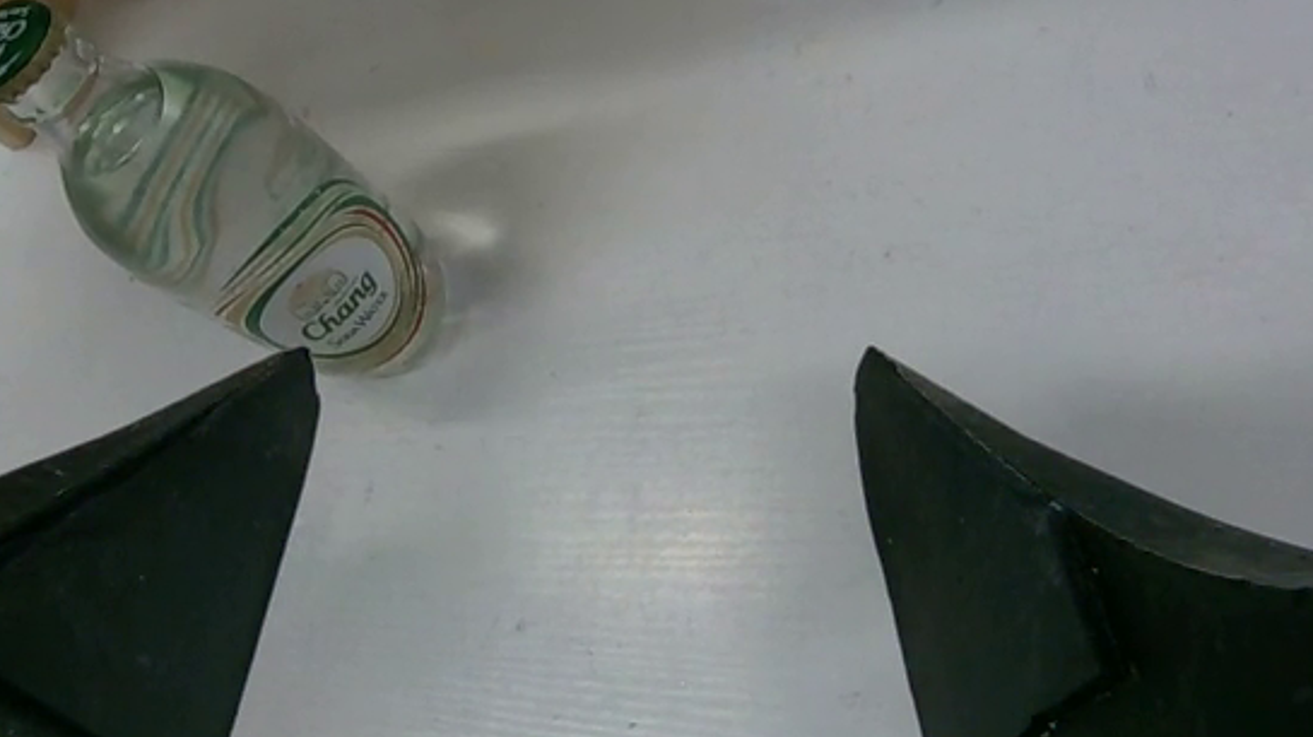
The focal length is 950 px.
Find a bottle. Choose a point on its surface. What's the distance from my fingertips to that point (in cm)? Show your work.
Where the fingertips would meet: pixel (580, 380), depth ≈ 14.9 cm
Bottle: pixel (196, 184), depth ≈ 25.2 cm
Ahead = object depth − fingertip depth = 25.2 − 14.9 = 10.3 cm
Right of the fingertips ≈ -10.6 cm
Down from the fingertips ≈ -3.9 cm
Straight-line distance = √(ahead² + right² + down²) = √(10.3² + (-10.6)² + (-3.9)²) = 15.3 cm
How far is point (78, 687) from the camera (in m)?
0.085
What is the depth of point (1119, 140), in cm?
29.1
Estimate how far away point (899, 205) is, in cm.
30.7
